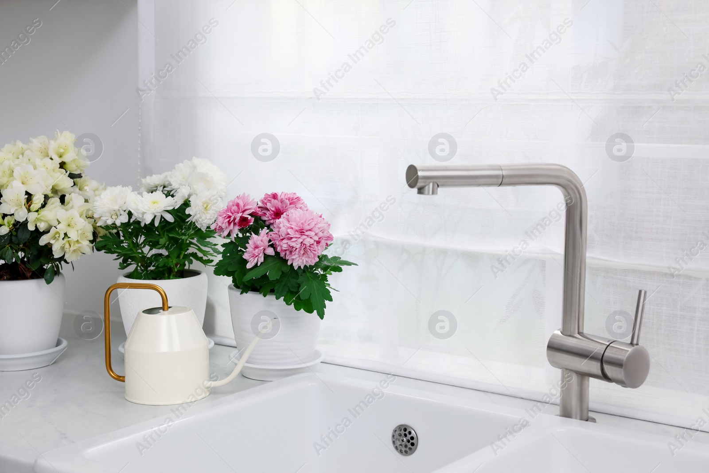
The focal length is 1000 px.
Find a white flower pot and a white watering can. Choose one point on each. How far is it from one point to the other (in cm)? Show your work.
White flower pot: at (282, 334), depth ≈ 139.0 cm
White watering can: at (166, 353), depth ≈ 128.1 cm
Difference in the image plane ≈ 14.1 cm
Depth difference = 139.0 - 128.1 = 10.9 cm
Distance = √(difference in the image plane² + depth difference²) = √(14.1² + 10.9²) = 17.8 cm
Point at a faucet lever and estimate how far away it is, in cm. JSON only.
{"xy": [638, 317], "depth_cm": 116.2}
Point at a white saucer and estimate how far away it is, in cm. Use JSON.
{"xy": [275, 369], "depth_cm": 139.6}
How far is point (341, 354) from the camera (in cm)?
149.3
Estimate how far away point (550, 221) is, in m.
1.310
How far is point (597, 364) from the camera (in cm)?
116.0
